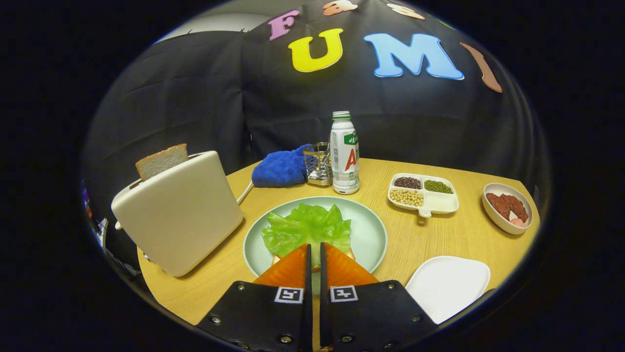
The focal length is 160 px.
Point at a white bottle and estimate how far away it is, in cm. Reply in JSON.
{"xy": [345, 154], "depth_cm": 32.5}
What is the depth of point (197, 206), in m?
0.187
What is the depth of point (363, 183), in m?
0.412
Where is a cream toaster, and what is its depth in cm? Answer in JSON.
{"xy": [183, 215], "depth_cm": 16.1}
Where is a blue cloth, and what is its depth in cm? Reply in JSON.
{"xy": [281, 168], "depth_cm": 43.4}
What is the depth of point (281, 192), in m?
0.412
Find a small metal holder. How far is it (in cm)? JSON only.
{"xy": [318, 164], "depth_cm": 40.3}
